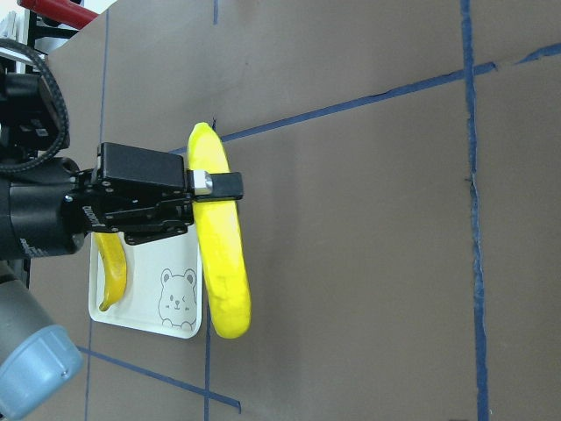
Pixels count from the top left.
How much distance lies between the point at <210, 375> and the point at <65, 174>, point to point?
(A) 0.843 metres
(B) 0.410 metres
B

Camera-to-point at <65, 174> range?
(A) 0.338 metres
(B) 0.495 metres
A

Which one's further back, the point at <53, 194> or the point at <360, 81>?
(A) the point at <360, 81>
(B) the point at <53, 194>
A

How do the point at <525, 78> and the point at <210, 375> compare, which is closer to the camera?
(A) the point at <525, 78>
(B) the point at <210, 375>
A

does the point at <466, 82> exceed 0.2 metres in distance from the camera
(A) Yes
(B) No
A

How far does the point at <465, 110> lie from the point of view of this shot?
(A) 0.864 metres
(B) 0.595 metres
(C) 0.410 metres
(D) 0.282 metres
C

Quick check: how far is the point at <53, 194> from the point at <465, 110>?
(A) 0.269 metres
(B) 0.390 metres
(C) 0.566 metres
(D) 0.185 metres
B

